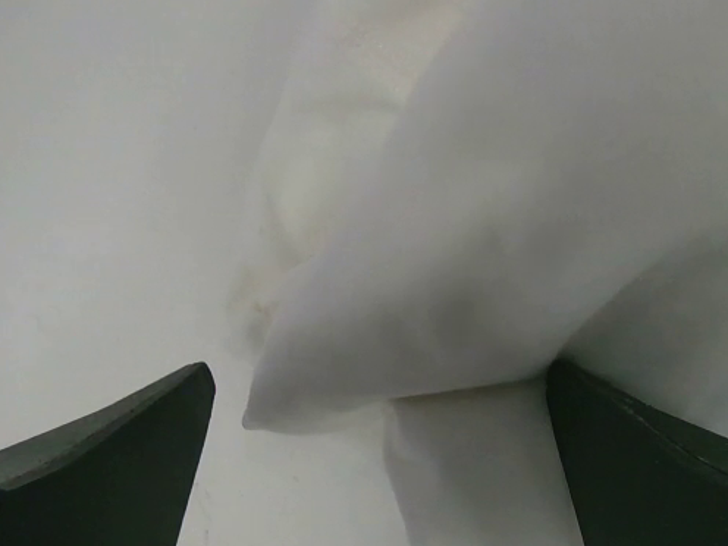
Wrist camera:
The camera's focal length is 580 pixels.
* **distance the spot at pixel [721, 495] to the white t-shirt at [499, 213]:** 81 millimeters
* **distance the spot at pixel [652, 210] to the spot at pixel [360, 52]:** 92 millimeters
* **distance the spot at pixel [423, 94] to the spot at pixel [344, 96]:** 37 millimeters
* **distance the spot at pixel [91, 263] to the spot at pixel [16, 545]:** 219 millimeters
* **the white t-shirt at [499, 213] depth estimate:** 138 millimeters
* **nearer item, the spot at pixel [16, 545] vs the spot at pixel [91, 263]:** the spot at pixel [16, 545]
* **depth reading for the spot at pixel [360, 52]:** 169 millimeters
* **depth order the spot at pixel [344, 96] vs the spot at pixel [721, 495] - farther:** the spot at pixel [344, 96]
